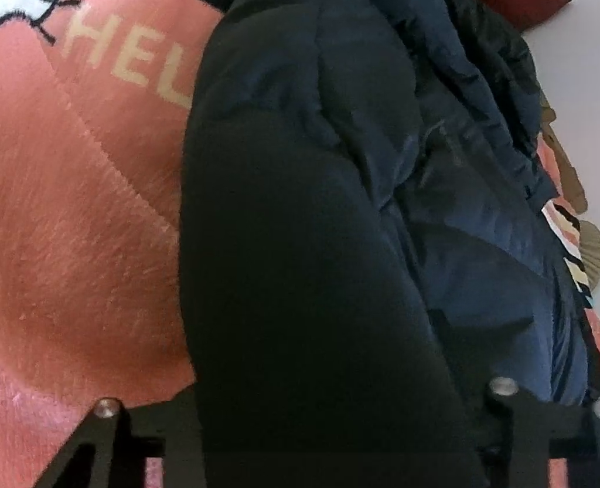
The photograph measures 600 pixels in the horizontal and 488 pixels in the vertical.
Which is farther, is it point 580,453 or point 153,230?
point 153,230

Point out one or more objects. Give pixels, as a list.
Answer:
- pink cartoon-cat blanket (23, 193)

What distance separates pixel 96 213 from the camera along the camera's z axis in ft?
0.305

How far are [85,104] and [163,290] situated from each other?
6.5 centimetres

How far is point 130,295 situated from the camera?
0.317 ft

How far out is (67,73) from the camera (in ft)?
0.307

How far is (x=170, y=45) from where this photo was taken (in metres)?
0.123

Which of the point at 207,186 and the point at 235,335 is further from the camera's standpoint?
the point at 207,186

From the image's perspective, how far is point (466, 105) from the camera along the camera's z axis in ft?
0.863

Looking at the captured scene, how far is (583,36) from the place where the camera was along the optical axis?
1.124 metres

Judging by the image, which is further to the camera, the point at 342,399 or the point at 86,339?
the point at 86,339

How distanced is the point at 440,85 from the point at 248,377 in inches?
10.33

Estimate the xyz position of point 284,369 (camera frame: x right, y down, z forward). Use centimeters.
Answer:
(-0.4, 2.5, 6.8)

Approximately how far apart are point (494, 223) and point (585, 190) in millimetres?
1209

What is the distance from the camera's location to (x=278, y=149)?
101 millimetres

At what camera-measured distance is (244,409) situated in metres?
0.065

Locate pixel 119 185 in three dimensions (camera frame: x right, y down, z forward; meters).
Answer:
(-0.055, -0.016, 0.098)
